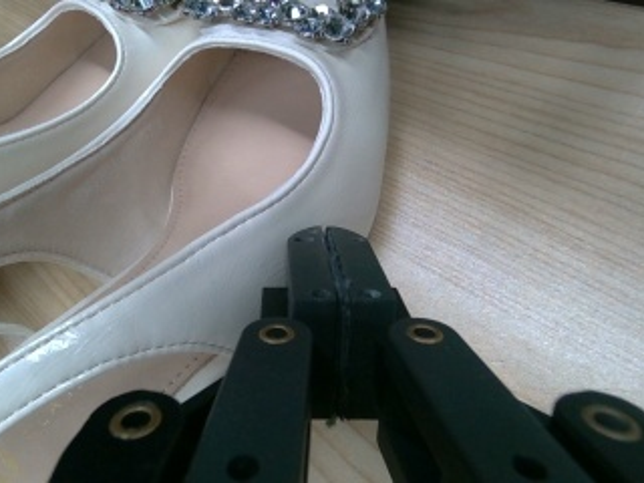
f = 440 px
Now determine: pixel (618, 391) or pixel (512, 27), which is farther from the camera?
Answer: Pixel (512, 27).
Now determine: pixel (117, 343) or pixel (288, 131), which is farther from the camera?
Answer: Pixel (288, 131).
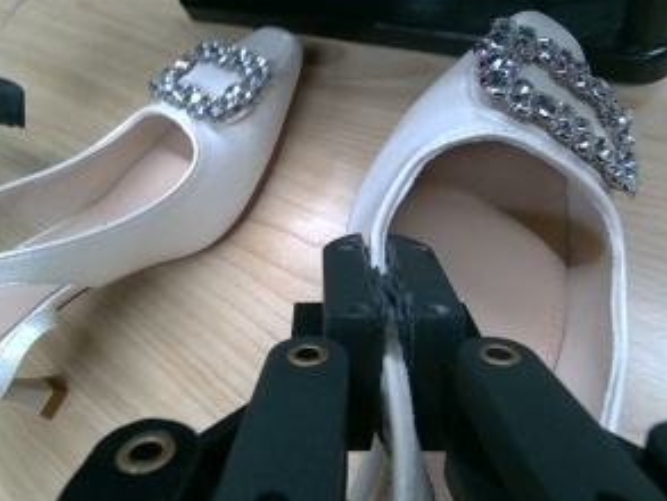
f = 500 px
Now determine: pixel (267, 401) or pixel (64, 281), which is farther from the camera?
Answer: Pixel (64, 281).
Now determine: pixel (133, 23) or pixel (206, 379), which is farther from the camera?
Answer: Pixel (133, 23).
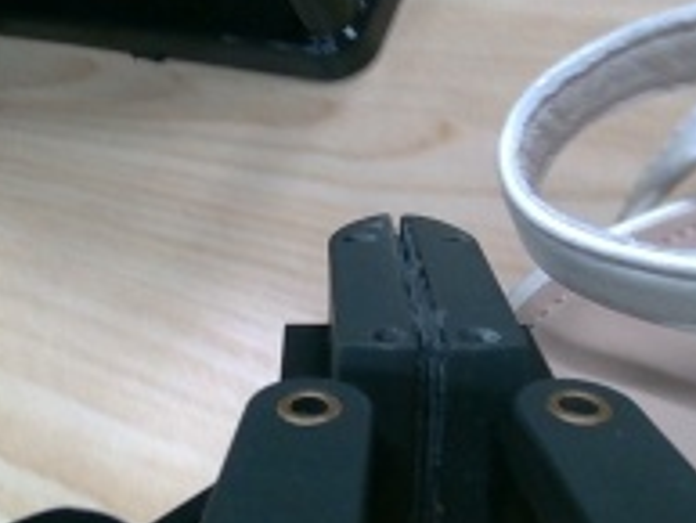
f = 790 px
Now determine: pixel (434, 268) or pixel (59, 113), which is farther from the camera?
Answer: Pixel (59, 113).
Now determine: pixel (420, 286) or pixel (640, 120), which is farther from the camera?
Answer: Pixel (640, 120).
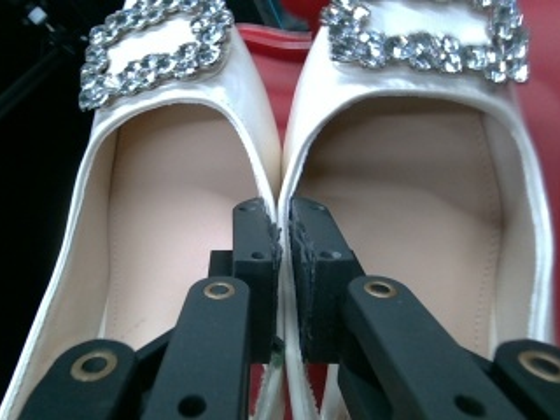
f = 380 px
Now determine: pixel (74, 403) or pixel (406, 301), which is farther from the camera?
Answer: Pixel (406, 301).
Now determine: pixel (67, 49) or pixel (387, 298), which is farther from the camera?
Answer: Pixel (67, 49).
